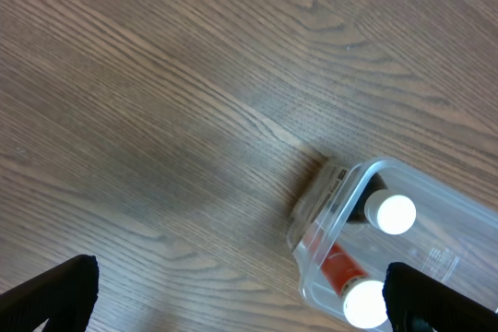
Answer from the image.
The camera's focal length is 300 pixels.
### Should the hand be moved left or right to match up with the container @ (x=461, y=243)?
right

### Question for the scene: gripper goes 12 cm ahead in its facing direction — is the container @ (x=461, y=243) still beyond it? Write 1 for yes and 0 for no.
1

